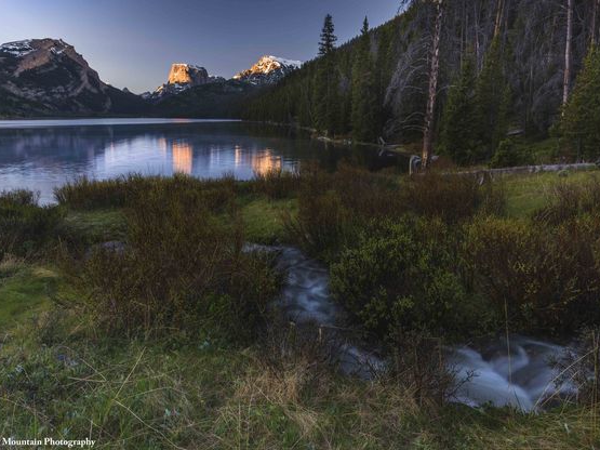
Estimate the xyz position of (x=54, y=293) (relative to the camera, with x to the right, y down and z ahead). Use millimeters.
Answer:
(-3444, 962, 5224)

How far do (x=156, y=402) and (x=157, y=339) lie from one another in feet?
3.75

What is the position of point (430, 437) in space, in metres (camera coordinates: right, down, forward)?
(0.94, 1.52, 2.73)

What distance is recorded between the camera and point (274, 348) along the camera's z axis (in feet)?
11.9

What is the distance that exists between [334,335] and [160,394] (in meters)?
2.08

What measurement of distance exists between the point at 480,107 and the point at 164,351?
28.5 m

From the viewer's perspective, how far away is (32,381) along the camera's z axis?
9.90 feet

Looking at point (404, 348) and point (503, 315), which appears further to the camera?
point (503, 315)

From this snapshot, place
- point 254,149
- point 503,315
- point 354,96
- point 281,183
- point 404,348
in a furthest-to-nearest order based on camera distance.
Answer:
point 354,96
point 254,149
point 281,183
point 503,315
point 404,348

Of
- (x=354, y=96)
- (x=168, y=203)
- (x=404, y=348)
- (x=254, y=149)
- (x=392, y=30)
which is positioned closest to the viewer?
(x=404, y=348)

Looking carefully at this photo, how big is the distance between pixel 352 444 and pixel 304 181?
34.6ft

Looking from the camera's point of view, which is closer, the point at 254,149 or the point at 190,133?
the point at 254,149

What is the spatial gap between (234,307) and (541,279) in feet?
11.5

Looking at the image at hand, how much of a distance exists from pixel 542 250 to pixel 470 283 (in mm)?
1172

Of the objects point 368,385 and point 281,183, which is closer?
point 368,385

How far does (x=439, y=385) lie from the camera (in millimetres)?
3220

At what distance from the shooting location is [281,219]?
8.87 meters

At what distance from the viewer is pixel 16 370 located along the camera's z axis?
3072mm

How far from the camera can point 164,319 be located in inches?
162

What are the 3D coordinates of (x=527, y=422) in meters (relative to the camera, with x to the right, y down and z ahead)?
(1.80, 1.57, 3.04)

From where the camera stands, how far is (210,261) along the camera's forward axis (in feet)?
15.2

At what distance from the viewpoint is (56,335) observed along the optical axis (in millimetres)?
3850

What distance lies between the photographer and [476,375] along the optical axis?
13.1 feet
